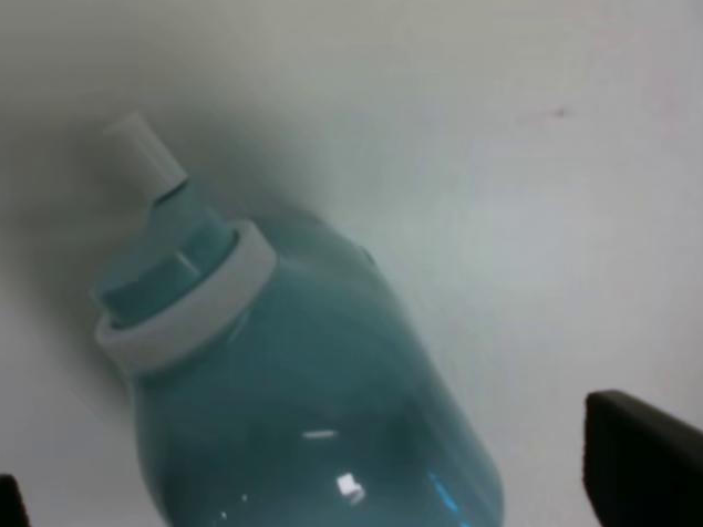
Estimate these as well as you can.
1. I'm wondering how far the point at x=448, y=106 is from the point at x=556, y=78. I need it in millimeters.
28
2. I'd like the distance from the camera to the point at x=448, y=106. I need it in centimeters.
16.4
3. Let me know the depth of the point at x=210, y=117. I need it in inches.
6.1
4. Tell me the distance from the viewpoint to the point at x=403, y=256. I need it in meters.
0.178
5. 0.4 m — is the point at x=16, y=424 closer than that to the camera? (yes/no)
yes
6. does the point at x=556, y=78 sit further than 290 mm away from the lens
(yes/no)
no
